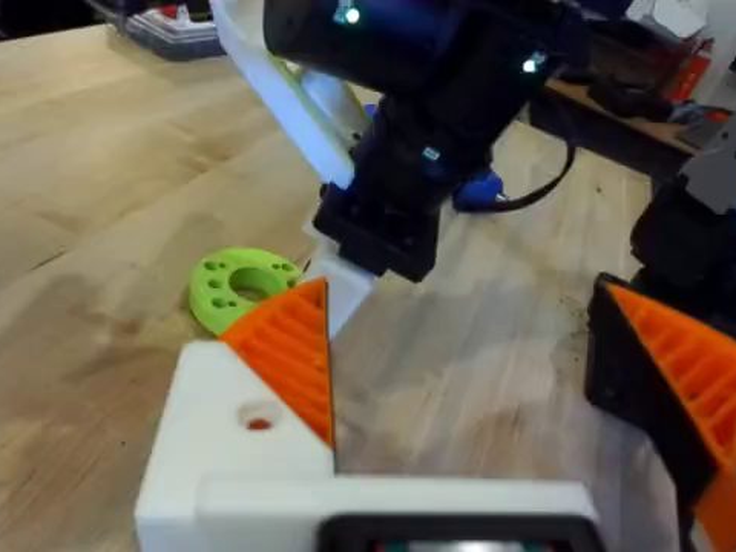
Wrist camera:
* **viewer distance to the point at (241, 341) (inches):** 6.6
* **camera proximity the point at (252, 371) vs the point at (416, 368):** point at (252, 371)
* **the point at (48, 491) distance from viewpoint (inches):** 10.2
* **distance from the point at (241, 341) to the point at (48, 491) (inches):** 6.7
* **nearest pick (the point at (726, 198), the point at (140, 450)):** point at (140, 450)
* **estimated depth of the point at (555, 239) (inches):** 25.0
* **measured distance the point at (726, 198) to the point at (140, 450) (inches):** 16.5
